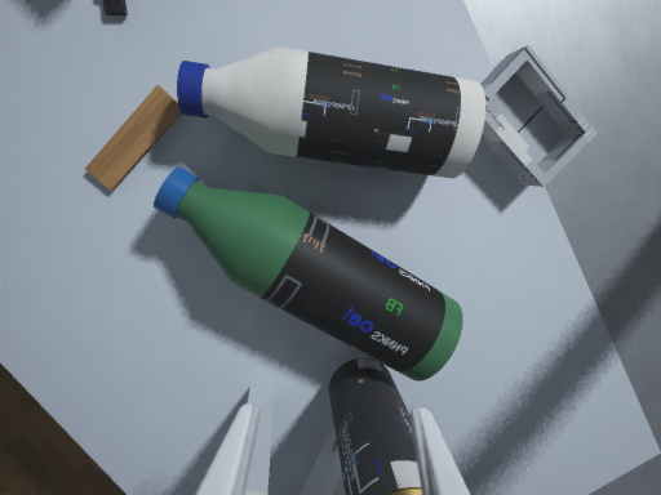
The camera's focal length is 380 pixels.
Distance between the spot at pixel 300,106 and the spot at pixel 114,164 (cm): 13.7
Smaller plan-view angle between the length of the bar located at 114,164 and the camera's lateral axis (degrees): 46
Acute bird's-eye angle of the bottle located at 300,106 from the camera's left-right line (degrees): 8
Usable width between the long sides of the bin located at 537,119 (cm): 3.8
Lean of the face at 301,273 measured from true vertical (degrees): 87
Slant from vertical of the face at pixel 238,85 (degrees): 62
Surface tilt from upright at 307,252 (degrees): 63
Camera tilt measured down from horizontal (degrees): 76
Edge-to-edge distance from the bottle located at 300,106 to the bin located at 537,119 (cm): 0.7
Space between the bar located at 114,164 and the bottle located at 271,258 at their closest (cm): 3.1
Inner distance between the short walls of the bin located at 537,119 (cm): 6.6
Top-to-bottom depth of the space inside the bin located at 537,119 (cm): 1.9
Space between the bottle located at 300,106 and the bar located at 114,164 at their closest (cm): 1.3
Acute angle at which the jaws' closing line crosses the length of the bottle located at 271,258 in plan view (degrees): 31
